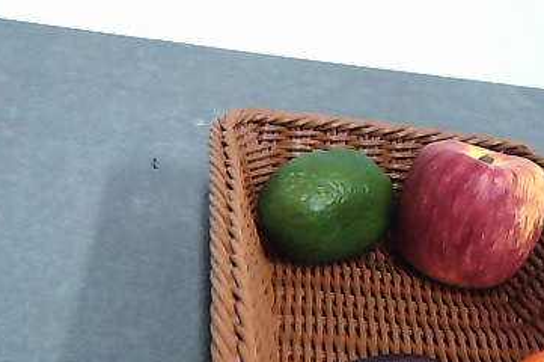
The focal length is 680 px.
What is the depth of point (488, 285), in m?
0.35
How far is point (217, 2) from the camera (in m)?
0.69
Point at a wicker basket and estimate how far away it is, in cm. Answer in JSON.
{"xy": [285, 320], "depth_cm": 32.5}
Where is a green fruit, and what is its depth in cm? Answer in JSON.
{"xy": [326, 201], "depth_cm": 33.6}
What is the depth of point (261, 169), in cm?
39.6
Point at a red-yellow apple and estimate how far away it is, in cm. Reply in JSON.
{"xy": [473, 204], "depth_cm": 32.8}
